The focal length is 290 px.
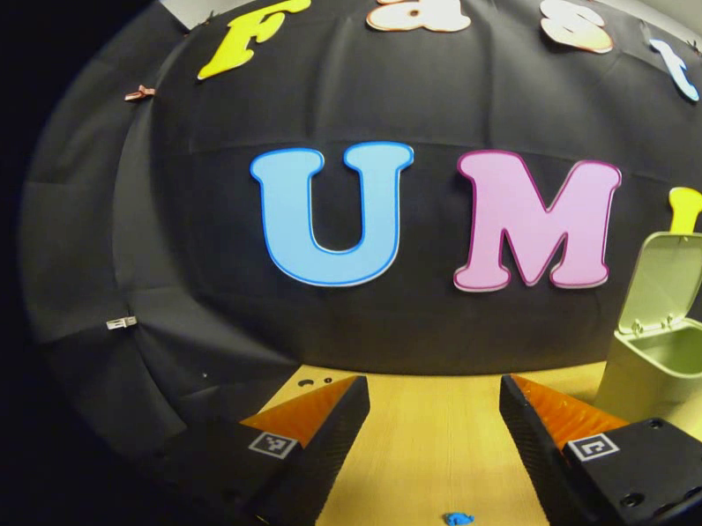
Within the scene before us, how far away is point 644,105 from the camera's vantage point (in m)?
0.271

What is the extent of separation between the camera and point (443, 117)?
0.444 metres

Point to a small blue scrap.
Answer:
(457, 519)

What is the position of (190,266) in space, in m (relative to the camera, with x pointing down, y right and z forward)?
(0.015, -0.433, 0.661)

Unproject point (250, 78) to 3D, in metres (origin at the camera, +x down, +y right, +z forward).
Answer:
(-0.476, -0.284, 0.511)

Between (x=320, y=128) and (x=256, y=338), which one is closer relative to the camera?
(x=320, y=128)

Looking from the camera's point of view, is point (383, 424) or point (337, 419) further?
point (383, 424)

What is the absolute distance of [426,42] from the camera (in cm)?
40.8

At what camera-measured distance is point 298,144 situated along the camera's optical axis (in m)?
0.520

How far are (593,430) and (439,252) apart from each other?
1.574 feet

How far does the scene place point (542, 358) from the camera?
54.3 centimetres

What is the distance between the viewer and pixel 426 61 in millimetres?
421

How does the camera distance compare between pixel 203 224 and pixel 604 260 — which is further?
pixel 203 224

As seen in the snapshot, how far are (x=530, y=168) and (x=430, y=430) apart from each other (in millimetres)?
629

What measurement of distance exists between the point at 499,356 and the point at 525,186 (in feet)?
1.471

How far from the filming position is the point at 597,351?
493 millimetres

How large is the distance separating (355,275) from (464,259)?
216 millimetres

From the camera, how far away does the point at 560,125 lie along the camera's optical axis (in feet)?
1.219
